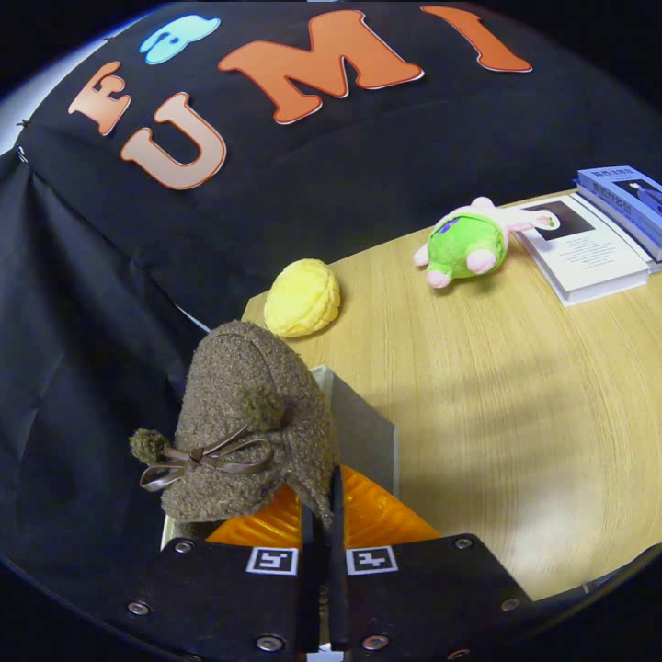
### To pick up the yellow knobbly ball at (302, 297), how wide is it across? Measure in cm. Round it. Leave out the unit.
14

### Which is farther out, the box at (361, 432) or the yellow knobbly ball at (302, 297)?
yellow knobbly ball

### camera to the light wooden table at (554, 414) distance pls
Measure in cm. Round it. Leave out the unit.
25

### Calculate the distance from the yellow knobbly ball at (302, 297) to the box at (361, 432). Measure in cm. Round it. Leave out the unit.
32

